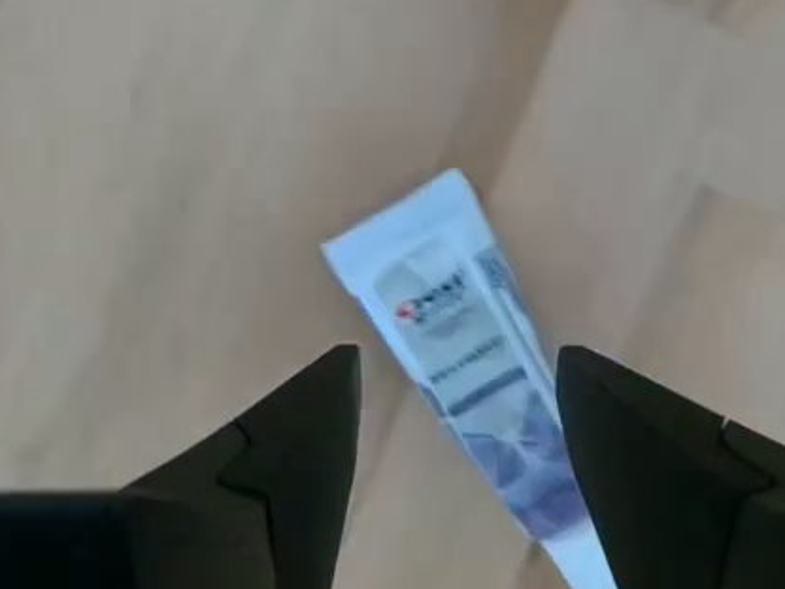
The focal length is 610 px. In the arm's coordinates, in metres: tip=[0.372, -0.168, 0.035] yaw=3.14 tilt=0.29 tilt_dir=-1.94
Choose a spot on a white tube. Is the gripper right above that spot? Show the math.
White tube: at (470, 380)
Spot straight below the gripper: (441, 350)
Error right in the image: about 0.006 m
Error up in the image: about -0.007 m
Image right, in the arm's axes = (cos(yaw), sin(yaw)) = (cos(3.14), sin(3.14)) = (-1.000, 0.002)
Image up, in the arm's axes = (-sin(yaw), cos(yaw)) = (-0.002, -1.000)
Move = error right * image right + error up * image up = 0.006 * (-1.000, 0.002) + (-0.007) * (-0.002, -1.000) = (-0.006, 0.007) m
Goal = tip + move = (0.372, -0.168) + (-0.006, 0.007) = (0.366, -0.161) m
Length of the move = sqrt((-0.006)^2 + 0.007^2) = 0.009 m
Lined up (within 0.02 m)? 0.009 < 0.02, so yes
